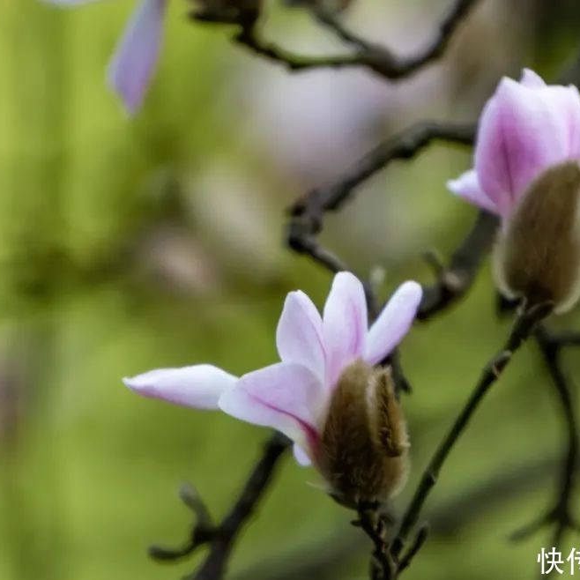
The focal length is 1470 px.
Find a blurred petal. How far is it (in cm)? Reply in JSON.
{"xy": [344, 323], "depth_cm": 27.9}
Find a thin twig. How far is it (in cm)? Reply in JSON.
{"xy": [465, 415], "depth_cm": 29.6}
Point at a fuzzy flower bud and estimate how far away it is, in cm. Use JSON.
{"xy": [318, 390], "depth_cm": 28.7}
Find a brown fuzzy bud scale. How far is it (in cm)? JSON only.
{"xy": [550, 239], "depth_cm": 30.7}
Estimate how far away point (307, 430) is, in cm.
29.4
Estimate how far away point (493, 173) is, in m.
0.309
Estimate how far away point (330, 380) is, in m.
0.287
